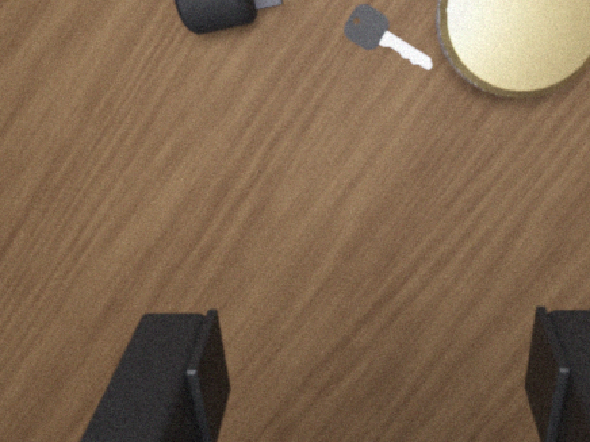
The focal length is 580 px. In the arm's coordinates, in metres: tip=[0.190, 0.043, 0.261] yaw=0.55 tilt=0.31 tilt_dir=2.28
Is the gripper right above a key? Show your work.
Key: pixel (378, 34)
Spot straight below the gripper: (393, 145)
Gap right in the picture ≈ -0.009 m
Gap up in the picture ≈ 0.064 m
Picture right, in the arm's axes = (cos(yaw), sin(yaw)) = (cos(0.55), sin(0.55)) = (0.853, 0.523)
Picture up, in the arm's axes = (-sin(yaw), cos(yaw)) = (-0.523, 0.853)
Move = gap right * picture right + gap up * picture up = -0.009 * (0.853, 0.523) + 0.064 * (-0.523, 0.853) = (-0.041, 0.050) m
Goal = tip + move = (0.190, 0.043) + (-0.041, 0.050) = (0.149, 0.093) m
Length of the move = sqrt((-0.041)^2 + 0.050^2) = 0.065 m
Lined up (within 0.02 m)? 0.065 >= 0.02, so no
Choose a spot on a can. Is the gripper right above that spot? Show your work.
Can: pixel (523, 11)
Spot straight below the gripper: (393, 145)
Gap right in the picture ≈ 0.065 m
Gap up in the picture ≈ 0.073 m
Picture right, in the arm's axes = (cos(yaw), sin(yaw)) = (cos(0.55), sin(0.55)) = (0.853, 0.523)
Picture up, in the arm's axes = (-sin(yaw), cos(yaw)) = (-0.523, 0.853)
Move = gap right * picture right + gap up * picture up = 0.065 * (0.853, 0.523) + 0.073 * (-0.523, 0.853) = (0.017, 0.096) m
Goal = tip + move = (0.190, 0.043) + (0.017, 0.096) = (0.207, 0.139) m
Length of the move = sqrt(0.017^2 + 0.096^2) = 0.097 m
Lined up (within 0.02 m)? 0.097 >= 0.02, so no
